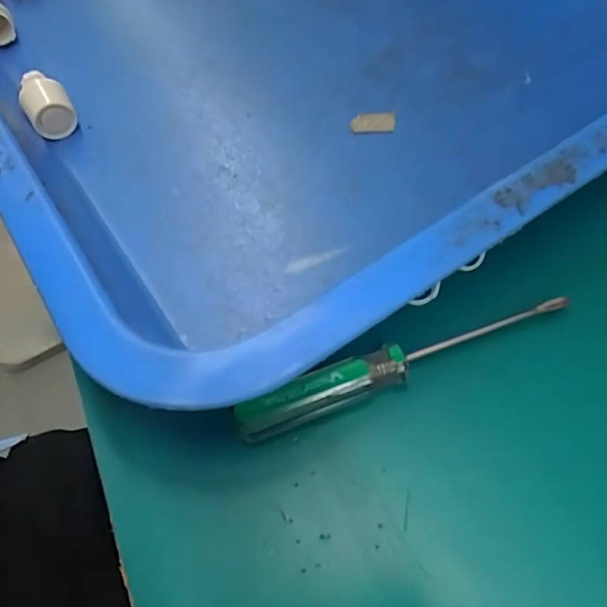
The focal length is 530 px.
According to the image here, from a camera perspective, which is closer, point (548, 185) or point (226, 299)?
point (548, 185)

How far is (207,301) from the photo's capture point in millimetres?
198

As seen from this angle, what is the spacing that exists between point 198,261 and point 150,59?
1.934 feet

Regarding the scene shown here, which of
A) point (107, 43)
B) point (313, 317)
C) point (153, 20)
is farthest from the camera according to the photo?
point (107, 43)

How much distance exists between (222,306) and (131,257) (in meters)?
0.04

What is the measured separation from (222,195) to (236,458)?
110 millimetres

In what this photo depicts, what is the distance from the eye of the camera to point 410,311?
0.633 ft

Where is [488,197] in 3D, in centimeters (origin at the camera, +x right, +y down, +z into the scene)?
(5.8, -3.3, 16.6)

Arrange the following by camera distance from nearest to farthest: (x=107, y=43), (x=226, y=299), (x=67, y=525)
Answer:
(x=226, y=299) → (x=67, y=525) → (x=107, y=43)

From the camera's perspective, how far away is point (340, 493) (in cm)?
16.1

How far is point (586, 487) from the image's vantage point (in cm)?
19.6

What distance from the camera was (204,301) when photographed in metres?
0.20

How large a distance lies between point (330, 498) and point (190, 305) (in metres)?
0.09

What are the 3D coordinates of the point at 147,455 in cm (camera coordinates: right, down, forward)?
(-5.0, 4.9, 17.1)

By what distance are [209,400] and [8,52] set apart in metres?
0.27

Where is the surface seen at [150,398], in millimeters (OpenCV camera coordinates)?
(-41, 25, 142)

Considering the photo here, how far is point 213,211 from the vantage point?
21.8 centimetres

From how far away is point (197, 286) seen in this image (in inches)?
7.88

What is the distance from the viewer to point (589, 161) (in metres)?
0.17

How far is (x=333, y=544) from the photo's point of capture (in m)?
0.15

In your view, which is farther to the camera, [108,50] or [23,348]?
[23,348]

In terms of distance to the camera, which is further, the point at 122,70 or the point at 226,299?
the point at 122,70
